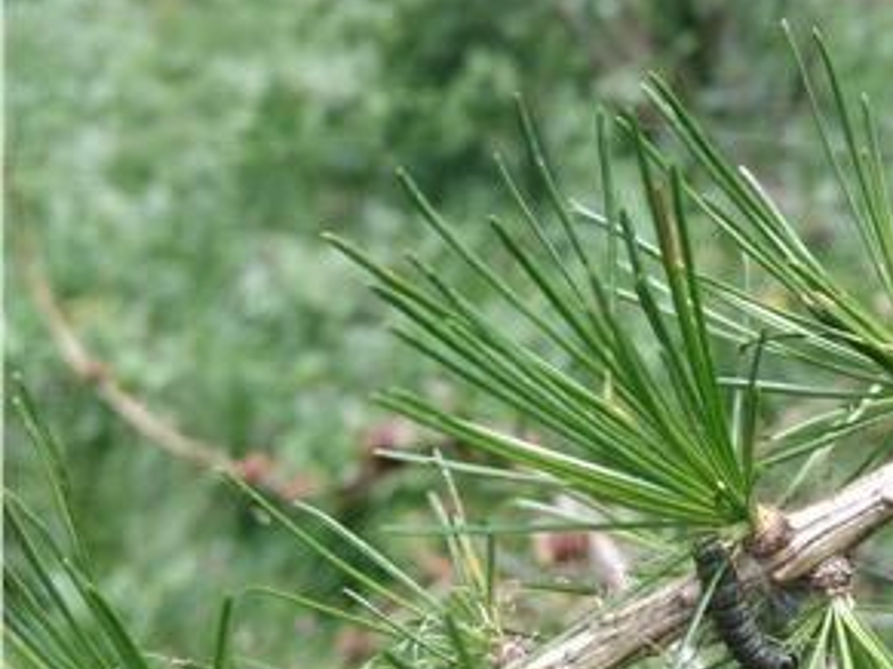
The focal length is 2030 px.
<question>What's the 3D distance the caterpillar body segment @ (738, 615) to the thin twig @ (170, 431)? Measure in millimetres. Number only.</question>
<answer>183</answer>
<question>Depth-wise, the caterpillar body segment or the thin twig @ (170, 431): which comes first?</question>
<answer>caterpillar body segment</answer>
